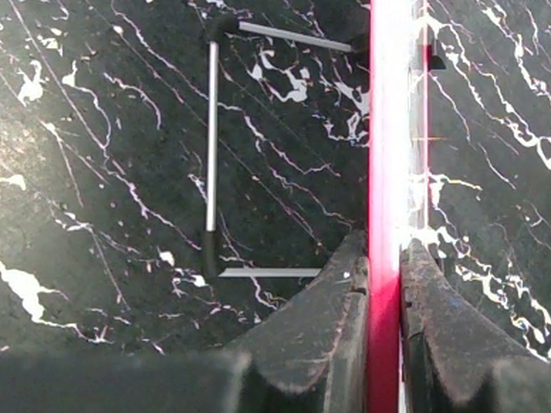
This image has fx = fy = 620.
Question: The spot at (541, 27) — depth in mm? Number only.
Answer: 513

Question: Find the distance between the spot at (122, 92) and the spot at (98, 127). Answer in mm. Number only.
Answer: 23

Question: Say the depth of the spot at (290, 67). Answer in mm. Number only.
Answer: 396

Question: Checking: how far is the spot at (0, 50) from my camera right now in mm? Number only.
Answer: 326

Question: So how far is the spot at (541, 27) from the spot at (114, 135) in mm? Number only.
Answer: 383

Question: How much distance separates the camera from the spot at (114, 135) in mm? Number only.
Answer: 346

